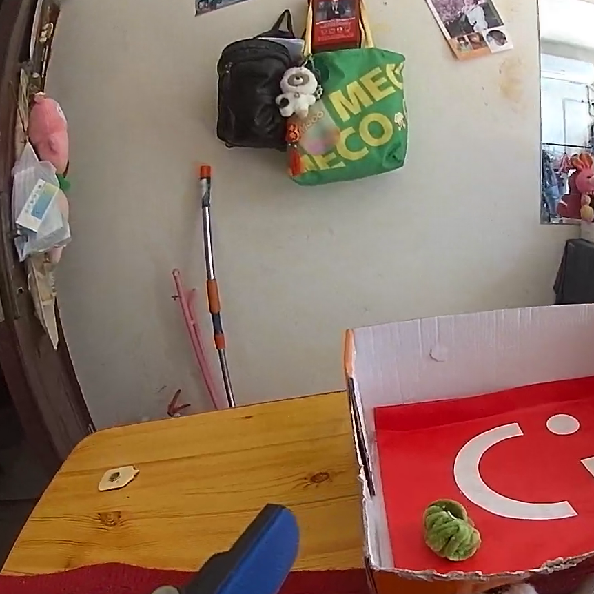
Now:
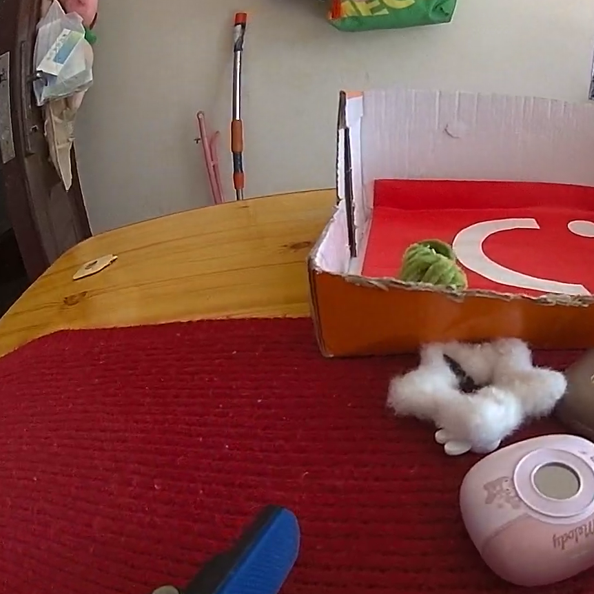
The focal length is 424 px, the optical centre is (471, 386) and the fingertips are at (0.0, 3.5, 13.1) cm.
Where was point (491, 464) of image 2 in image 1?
out of view
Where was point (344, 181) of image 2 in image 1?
[357, 438]
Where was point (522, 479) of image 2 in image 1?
out of view
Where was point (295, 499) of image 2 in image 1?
out of view
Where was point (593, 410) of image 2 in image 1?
out of view
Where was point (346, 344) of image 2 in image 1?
out of view
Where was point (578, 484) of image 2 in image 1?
out of view
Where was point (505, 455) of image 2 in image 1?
out of view
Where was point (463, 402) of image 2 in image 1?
out of view
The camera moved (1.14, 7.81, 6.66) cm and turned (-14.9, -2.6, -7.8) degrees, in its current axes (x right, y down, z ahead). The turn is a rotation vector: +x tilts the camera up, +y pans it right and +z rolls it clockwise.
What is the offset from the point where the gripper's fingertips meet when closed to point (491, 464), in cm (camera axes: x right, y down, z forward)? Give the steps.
In image 1: out of view, so can't triangulate
Estimated depth ≈ 12.3 cm
Right of the camera = (x - centre x) × depth / focal length = (491 - 471) × 12.3 / 424 = 0.6 cm
Down from the camera = (y - centre y) × depth / focal length = (464 - 386) × 12.3 / 424 = 2.3 cm
From the fingertips = (right, down, depth) - fingertips = (0.6, 2.3, 12.3) - (0.0, 3.5, 13.1) = (0.6, -1.2, -0.8) cm
Between the fingers? maybe
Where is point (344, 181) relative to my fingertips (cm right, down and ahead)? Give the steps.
In image 1: (357, 438)
Lens distortion: too large to triangulate
Estimated depth ≈ 23.2 cm
Right of the camera ≈ -7.9 cm
Down from the camera ≈ -12.7 cm
From the fingertips = (right, down, depth) - fingertips = (-7.9, -12.7, 23.2) - (0.0, 3.5, 13.1) = (-7.9, -16.2, 10.1) cm
Between the fingers? no
